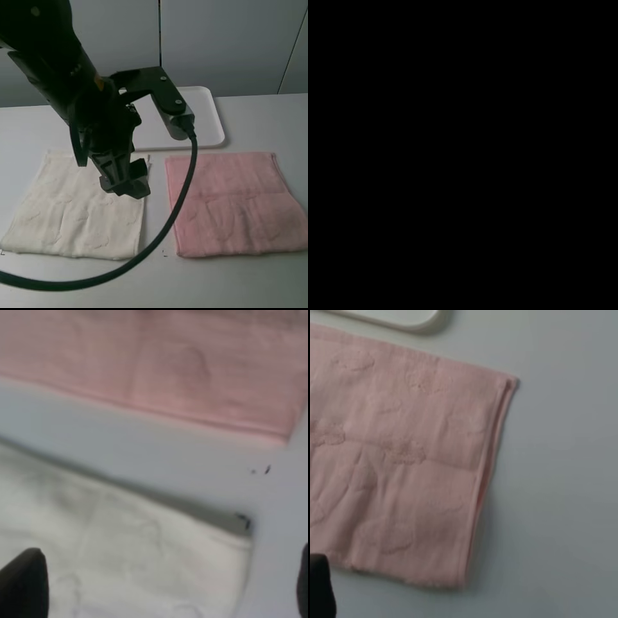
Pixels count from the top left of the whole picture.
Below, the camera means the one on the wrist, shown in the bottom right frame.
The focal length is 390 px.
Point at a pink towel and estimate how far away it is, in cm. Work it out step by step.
Location: (379, 457)
Edges: (343, 566), (401, 347)
Apparent size = √((401 − 343)² + (566 − 347)²) = 227 px
Physical size ≈ 23.3 cm
Depth = focal length × physical size / apparent size = 390 × 23.3 / 227 = 40.0 cm
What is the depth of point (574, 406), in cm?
41.7
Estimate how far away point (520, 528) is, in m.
0.38
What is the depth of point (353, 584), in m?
0.36
